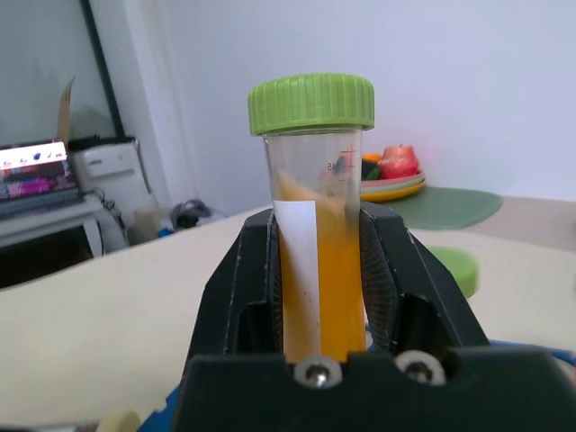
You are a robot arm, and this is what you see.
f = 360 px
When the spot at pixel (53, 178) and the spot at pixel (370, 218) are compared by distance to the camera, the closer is the spot at pixel (370, 218).
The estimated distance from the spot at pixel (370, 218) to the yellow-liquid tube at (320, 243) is 1.4 cm.
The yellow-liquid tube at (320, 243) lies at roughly 8.6 cm from the camera.
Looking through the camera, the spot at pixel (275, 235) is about 8.7 cm away.
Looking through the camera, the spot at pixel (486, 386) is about 5.1 cm away.
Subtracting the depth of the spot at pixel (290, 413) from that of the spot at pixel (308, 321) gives 4.2 cm.
